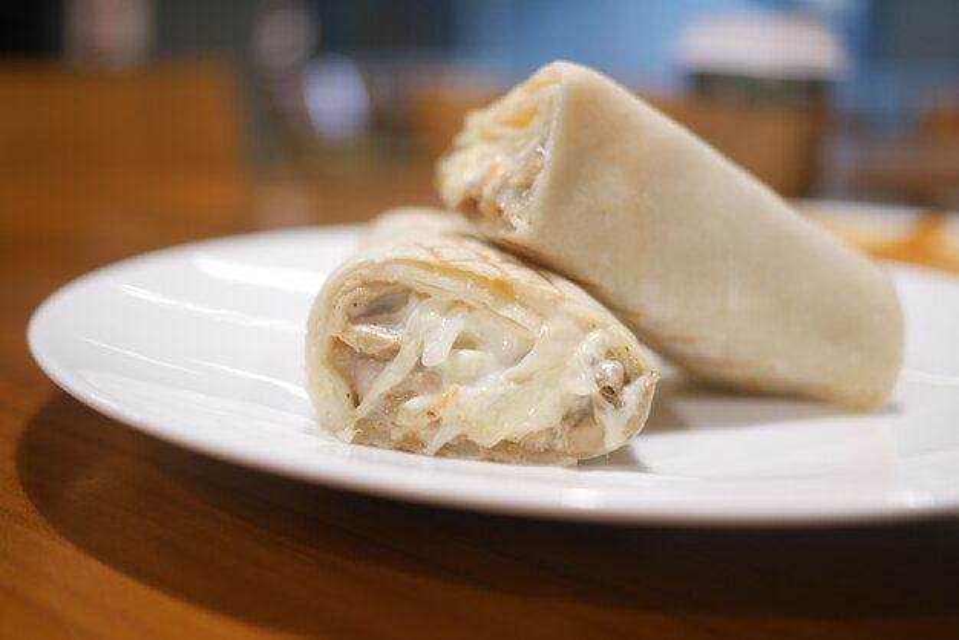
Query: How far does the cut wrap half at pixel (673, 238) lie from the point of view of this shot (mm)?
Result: About 312 mm.
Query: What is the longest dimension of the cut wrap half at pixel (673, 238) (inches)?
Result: I'd put the cut wrap half at pixel (673, 238) at 3.9 in.
